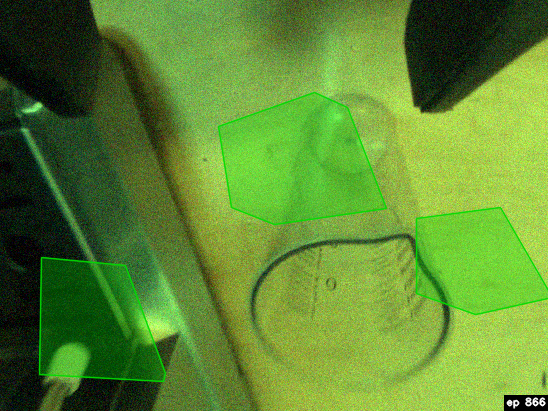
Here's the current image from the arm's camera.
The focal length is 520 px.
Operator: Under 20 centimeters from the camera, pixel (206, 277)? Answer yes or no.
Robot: No
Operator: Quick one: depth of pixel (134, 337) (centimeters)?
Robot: The camera sees pixel (134, 337) at a depth of 23.5 centimeters.
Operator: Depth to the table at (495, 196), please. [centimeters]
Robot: From the viewpoint of this photo, the table at (495, 196) is 23.6 centimeters away.
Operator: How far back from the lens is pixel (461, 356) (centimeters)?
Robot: Pixel (461, 356) lies at roughly 28.7 centimeters from the camera.
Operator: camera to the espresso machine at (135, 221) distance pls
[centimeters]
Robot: Measured from the camera, the espresso machine at (135, 221) is 20.9 centimeters away.
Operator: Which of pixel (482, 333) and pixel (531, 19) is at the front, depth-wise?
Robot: Between pixel (482, 333) and pixel (531, 19), the lens is nearest to pixel (531, 19).
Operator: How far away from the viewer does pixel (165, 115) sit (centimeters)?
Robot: Looking through the camera, pixel (165, 115) is about 24.0 centimeters away.
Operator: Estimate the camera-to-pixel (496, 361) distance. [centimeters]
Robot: The distance between the lens and pixel (496, 361) is 28.5 centimeters.
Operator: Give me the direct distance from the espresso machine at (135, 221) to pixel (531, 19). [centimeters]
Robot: The 3D distance between the espresso machine at (135, 221) and pixel (531, 19) comes to 16.4 centimeters.
